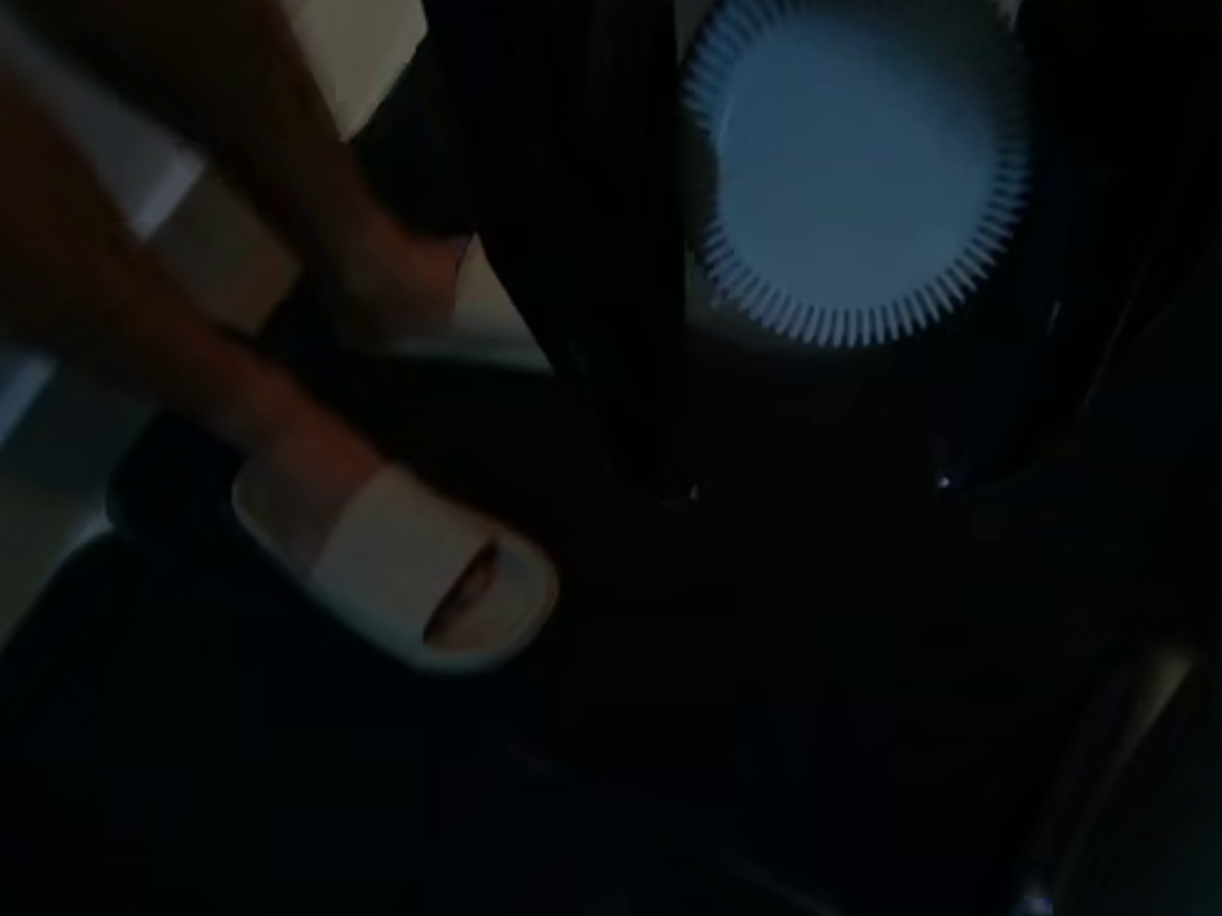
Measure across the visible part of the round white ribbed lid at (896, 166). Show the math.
Actual size ≈ 2.6 cm
Edges: (688, 166), (1031, 166)
Size in the image = 1031 - 688 = 343 px
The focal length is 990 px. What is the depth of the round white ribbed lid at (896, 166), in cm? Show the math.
Depth = focal length * actual size / size in the image = 990 * 2.6 / 343 = 7.5 cm
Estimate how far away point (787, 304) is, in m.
0.082
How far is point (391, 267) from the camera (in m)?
0.593
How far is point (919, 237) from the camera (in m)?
0.078
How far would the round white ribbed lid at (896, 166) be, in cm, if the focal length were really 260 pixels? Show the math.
Depth = focal length * actual size / size in the image = 260 * 2.6 / 343 = 2.0 cm
